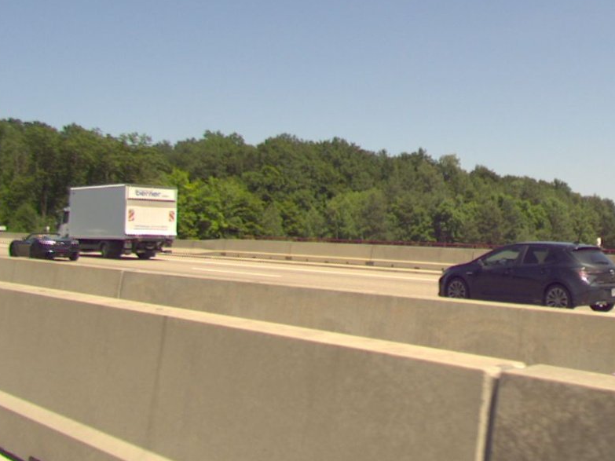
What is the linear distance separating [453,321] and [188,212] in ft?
83.5

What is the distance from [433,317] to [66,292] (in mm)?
7201

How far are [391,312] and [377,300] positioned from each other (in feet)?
10.6

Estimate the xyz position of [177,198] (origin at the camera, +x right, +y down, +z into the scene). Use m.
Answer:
(-5.72, -1.48, 37.81)

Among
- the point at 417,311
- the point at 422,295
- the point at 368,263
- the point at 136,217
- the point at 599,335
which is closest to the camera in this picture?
the point at 599,335

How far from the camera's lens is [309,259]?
38.3 meters

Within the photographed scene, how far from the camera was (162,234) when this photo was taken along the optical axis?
37.3 m

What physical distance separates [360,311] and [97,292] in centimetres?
774

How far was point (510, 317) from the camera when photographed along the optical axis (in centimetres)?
1491

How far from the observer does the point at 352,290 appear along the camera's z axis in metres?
21.3

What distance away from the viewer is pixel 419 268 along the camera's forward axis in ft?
106

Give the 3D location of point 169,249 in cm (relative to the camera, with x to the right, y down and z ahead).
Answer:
(-631, 83, 3937)

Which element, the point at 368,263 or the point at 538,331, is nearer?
the point at 538,331

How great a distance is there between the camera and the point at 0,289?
11.2 m

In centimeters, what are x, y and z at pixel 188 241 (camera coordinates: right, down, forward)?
(-530, 46, 3836)

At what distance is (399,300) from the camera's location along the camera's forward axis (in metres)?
18.6

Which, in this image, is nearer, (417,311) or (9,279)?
(9,279)

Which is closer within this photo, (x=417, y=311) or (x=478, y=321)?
(x=478, y=321)

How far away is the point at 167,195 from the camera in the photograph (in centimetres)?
3763

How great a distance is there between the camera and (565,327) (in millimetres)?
13062

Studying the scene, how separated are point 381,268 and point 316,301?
53.0 ft

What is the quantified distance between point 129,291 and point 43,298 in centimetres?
210

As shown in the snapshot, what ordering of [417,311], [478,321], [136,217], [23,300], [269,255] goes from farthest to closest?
1. [269,255]
2. [136,217]
3. [417,311]
4. [478,321]
5. [23,300]
